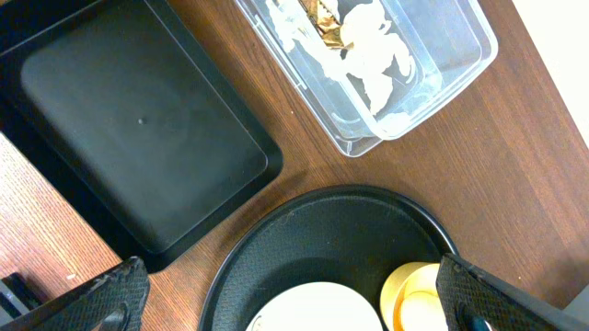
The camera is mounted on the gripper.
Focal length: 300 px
**Does the black tray at column 130, row 122 lie on the left-hand or right-hand side of the gripper? Reply in plain English.**
That's left.

**Would the gripper still be short of the black tray at column 130, row 122 after advancing 170 millimeters in the direction it points? (Y/N)**
Y

